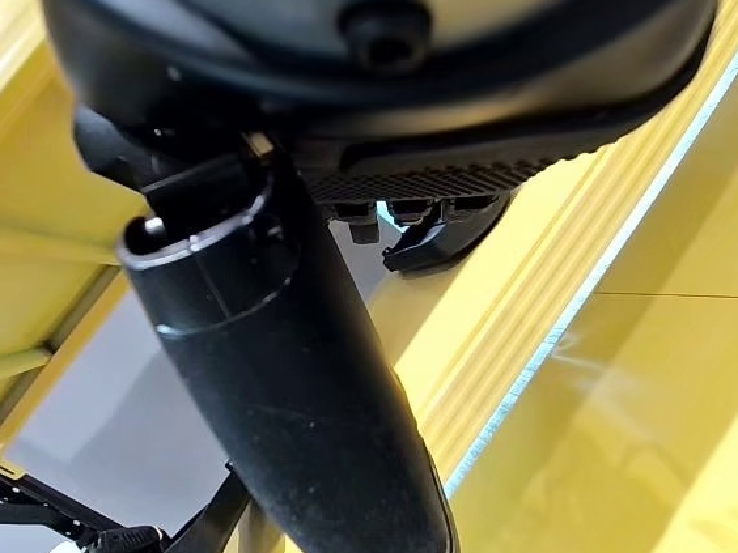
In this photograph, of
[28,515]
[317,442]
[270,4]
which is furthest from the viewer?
[28,515]

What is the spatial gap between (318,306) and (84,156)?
1.55 inches

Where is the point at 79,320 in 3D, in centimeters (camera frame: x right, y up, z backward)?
(-47.5, -7.3, -64.0)

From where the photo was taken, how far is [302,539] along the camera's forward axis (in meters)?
0.075

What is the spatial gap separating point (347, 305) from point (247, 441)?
28mm

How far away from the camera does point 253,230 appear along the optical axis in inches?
2.18

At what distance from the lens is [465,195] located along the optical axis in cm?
8.3

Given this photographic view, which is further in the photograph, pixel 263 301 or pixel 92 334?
pixel 92 334

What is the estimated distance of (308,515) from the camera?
7.1 centimetres

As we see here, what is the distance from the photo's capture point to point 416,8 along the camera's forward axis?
45 millimetres

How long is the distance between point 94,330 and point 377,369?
74.8 cm

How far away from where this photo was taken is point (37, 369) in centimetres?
63.4

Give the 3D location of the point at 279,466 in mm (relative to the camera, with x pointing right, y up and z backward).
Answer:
(-15, -32, -65)

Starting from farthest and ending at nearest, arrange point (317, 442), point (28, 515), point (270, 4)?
point (28, 515) > point (317, 442) > point (270, 4)

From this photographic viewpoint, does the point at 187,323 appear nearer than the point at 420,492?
Yes

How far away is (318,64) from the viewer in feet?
0.160

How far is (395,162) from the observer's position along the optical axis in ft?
0.212

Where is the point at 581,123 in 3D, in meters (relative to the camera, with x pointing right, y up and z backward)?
(0.031, 0.022, -0.060)

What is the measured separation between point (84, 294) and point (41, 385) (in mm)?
173

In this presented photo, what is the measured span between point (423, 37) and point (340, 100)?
0.012m

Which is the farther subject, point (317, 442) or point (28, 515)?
point (28, 515)

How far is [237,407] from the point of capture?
0.061 m
